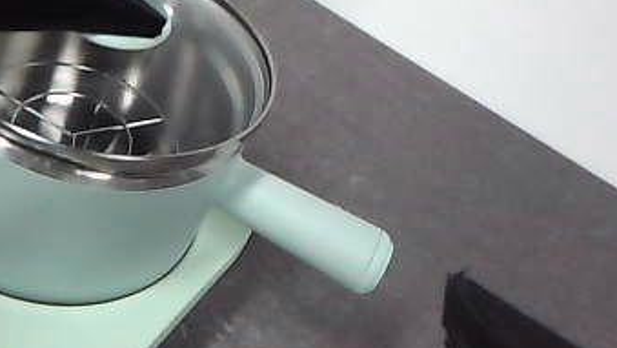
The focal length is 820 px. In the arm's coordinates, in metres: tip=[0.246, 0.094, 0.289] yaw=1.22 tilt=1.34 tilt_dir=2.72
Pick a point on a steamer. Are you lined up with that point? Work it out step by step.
Steamer: at (37, 203)
Spot straight below the gripper: below the image
Error right in the image: about -0.030 m
Error up in the image: about 0.158 m
Image right, in the arm's axes = (cos(yaw), sin(yaw)) = (cos(1.22), sin(1.22)) = (0.344, 0.939)
Image up, in the arm's axes = (-sin(yaw), cos(yaw)) = (-0.939, 0.344)
Move = error right * image right + error up * image up = -0.030 * (0.344, 0.939) + 0.158 * (-0.939, 0.344) = (-0.159, 0.026) m
Goal = tip + move = (0.246, 0.094) + (-0.159, 0.026) = (0.087, 0.120) m
Distance to move = sqrt((-0.159)^2 + 0.026^2) = 0.161 m
Lined up (within 0.02 m)? 0.161 >= 0.02, so no
